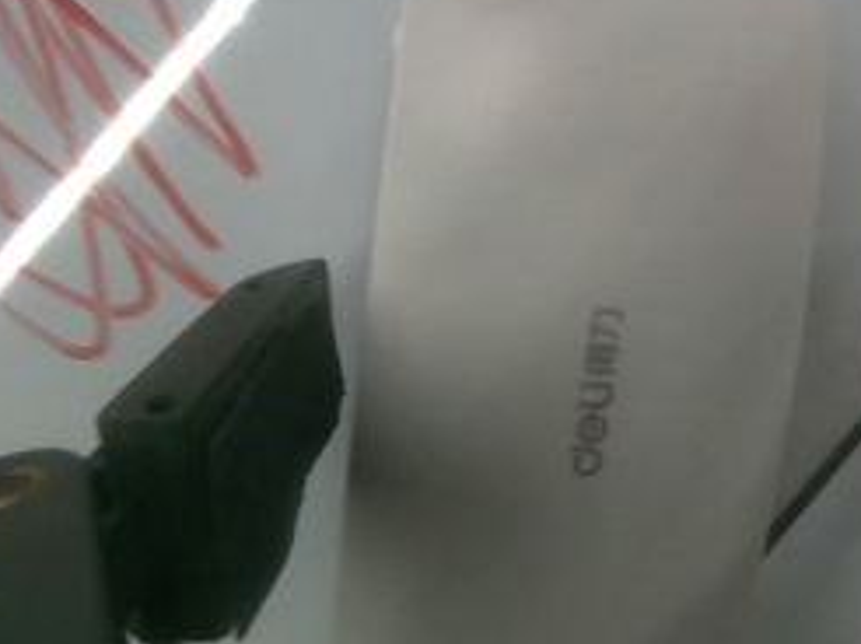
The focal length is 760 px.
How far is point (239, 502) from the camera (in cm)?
6.8
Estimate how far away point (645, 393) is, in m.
0.086
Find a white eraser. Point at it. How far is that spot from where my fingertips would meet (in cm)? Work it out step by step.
Where the fingertips would meet: pixel (597, 306), depth ≈ 11.4 cm
White eraser: pixel (600, 166), depth ≈ 8.4 cm
Forward = object depth - fingertip depth = 8.4 - 11.4 = -3.0 cm
Right of the fingertips ≈ -0.2 cm
Down from the fingertips ≈ -1.7 cm
Total distance = √(forward² + right² + down²) = √((-3.0)² + (-0.2)² + (-1.7)²) = 3.5 cm
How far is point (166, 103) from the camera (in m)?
0.111
